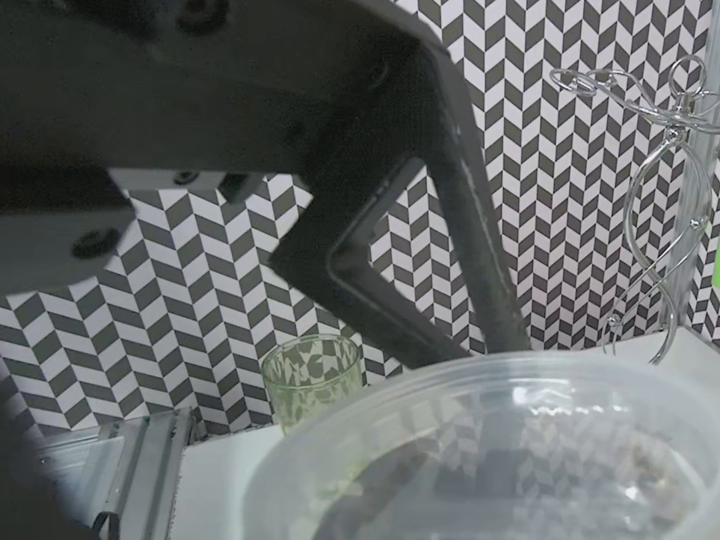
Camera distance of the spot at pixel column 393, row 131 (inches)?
4.6 in

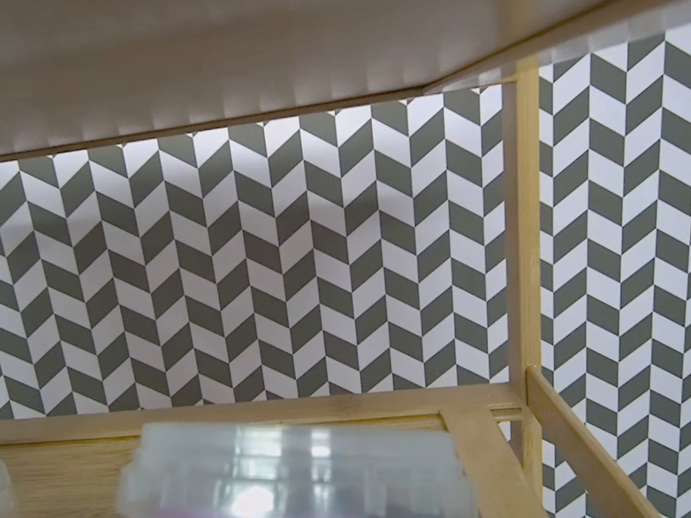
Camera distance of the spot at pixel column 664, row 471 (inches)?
18.8 in

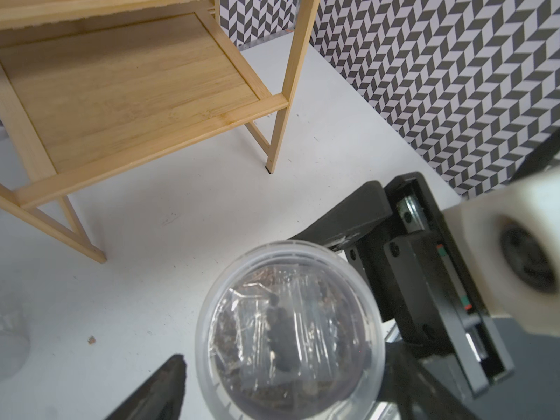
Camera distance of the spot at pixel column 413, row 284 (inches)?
4.4 in

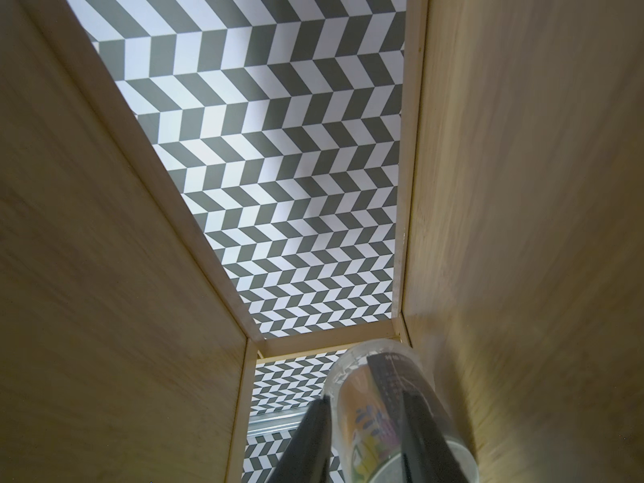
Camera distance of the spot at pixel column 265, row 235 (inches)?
14.4 in

